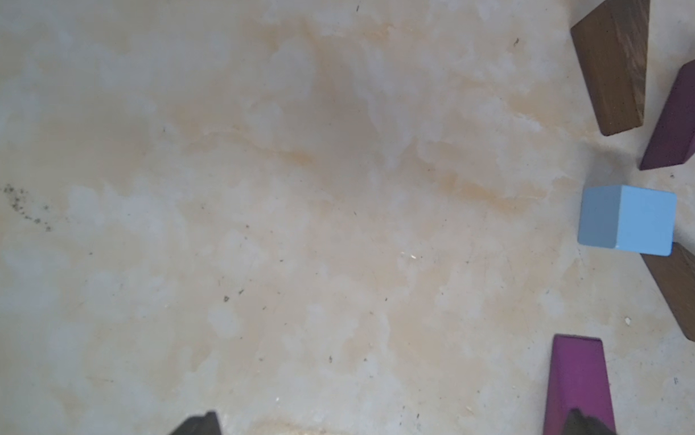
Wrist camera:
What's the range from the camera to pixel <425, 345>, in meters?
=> 0.199m
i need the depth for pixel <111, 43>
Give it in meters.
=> 0.192m
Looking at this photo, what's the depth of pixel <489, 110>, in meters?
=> 0.198m
